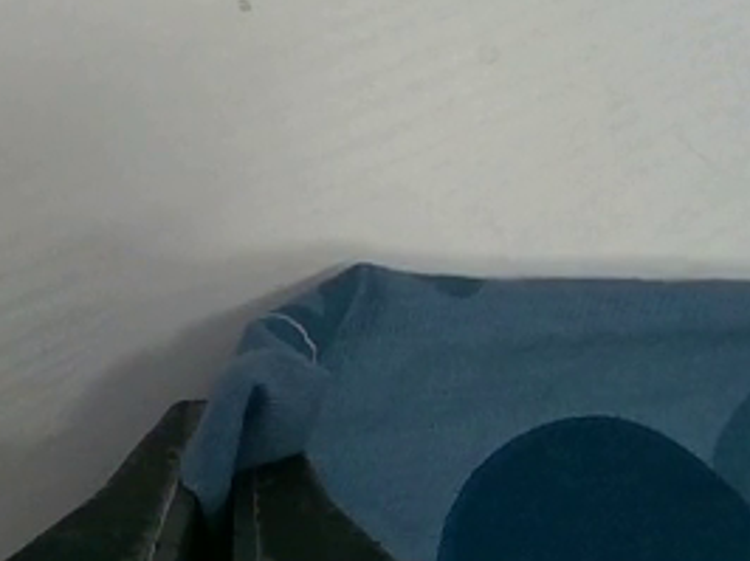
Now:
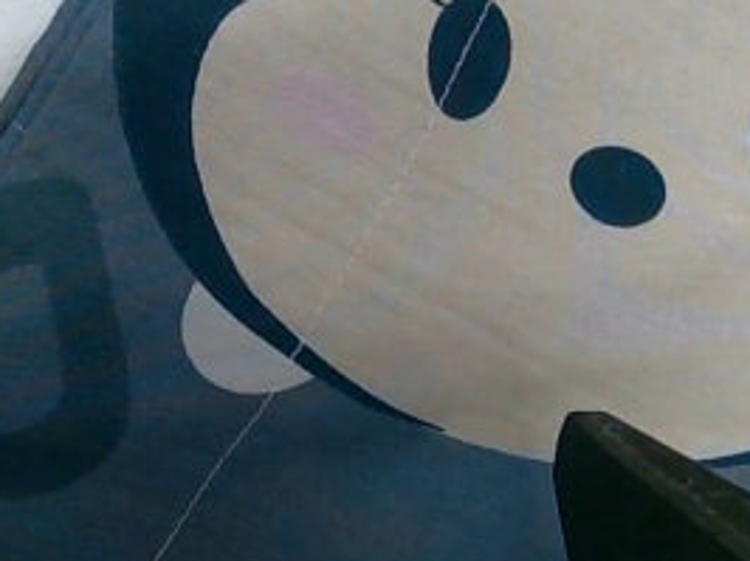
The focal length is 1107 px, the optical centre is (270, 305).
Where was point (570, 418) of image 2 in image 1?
on the gripper
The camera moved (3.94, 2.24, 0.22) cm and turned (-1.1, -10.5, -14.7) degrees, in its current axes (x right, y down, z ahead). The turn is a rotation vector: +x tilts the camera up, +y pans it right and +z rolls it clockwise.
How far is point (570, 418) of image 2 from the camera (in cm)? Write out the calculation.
Same point in image 1: it moves with the camera, so can't triangulate
Estimated depth: about 14.4 cm
